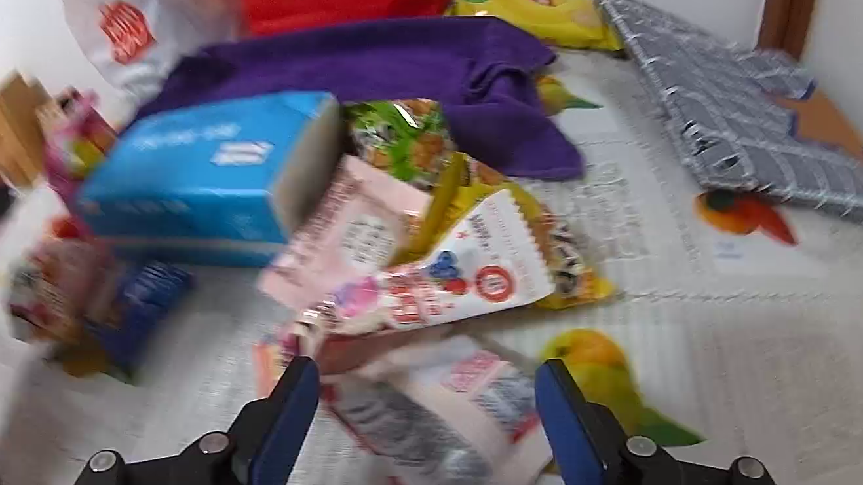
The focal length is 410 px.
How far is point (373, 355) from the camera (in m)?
0.14
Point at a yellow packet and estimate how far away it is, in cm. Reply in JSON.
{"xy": [464, 183], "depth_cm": 14.0}
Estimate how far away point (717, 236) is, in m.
0.18
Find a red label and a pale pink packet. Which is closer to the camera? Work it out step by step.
Red label: at (122, 24), depth ~ 33.6 cm
Pale pink packet: at (366, 213), depth ~ 17.7 cm
Compare the depths: 17.7 < 33.6
Closer: pale pink packet
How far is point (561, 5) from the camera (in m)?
0.35
